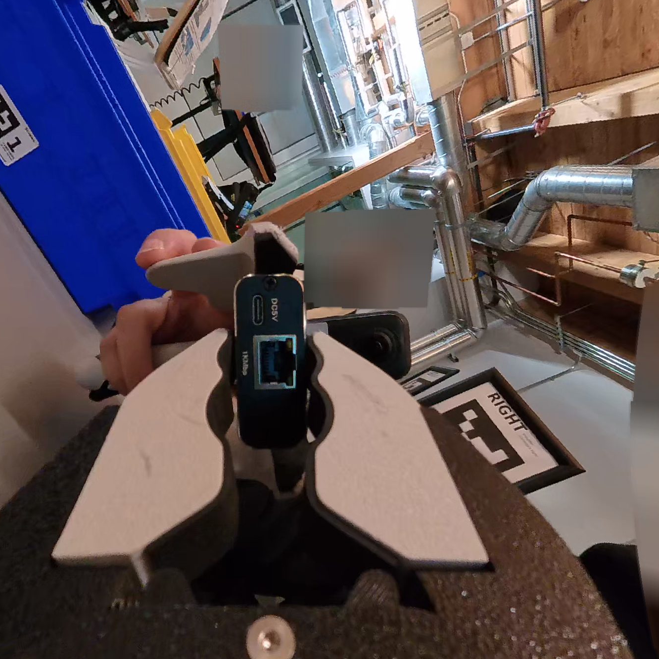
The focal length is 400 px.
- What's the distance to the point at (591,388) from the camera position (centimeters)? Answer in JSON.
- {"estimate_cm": 345.7}
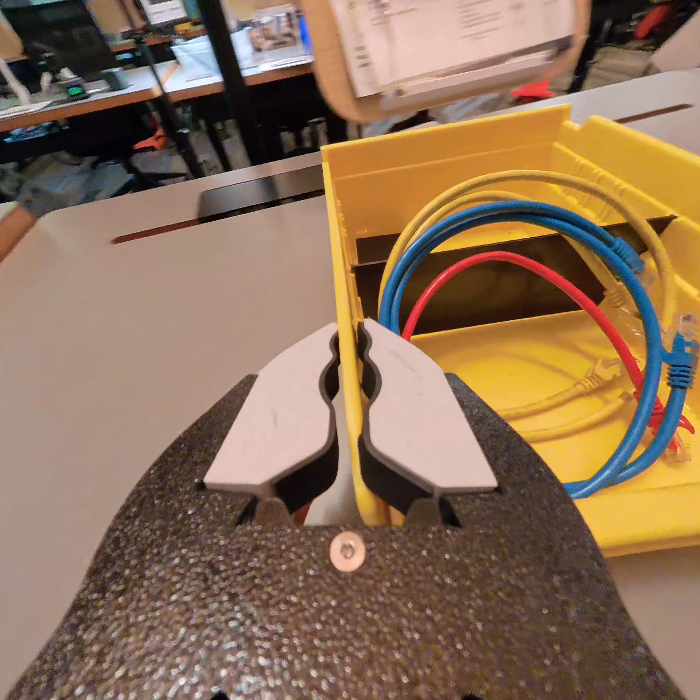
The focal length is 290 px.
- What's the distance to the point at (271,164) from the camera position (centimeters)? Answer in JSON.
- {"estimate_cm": 52.2}
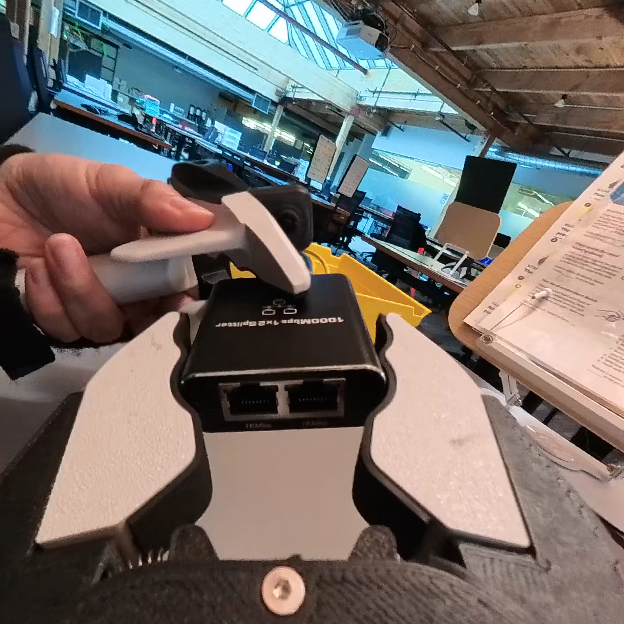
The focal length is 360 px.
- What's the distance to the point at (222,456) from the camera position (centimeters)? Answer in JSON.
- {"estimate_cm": 24.6}
